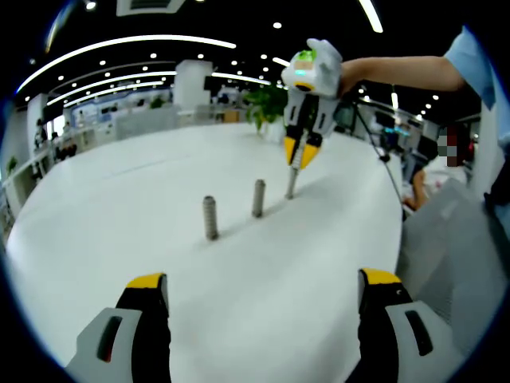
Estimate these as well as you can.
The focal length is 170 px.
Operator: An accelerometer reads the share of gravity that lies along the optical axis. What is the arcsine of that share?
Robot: 29 degrees
